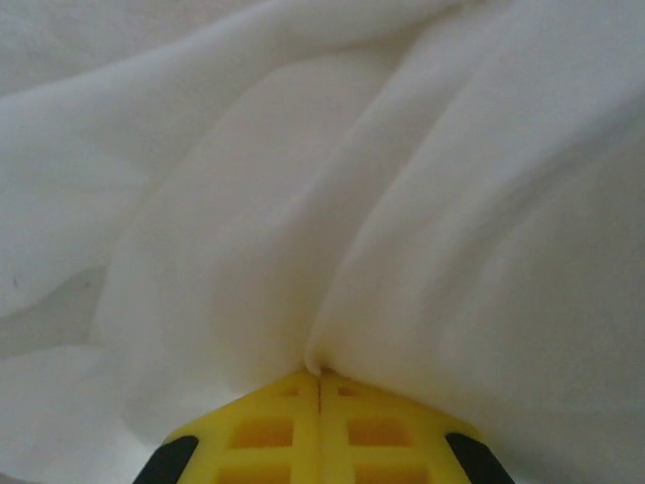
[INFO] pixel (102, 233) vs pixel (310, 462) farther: pixel (102, 233)
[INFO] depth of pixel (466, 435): 2.5 inches
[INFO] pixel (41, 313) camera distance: 6.3 inches
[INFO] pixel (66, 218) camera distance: 6.5 inches
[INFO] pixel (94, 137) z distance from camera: 6.6 inches
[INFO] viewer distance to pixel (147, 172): 6.6 inches
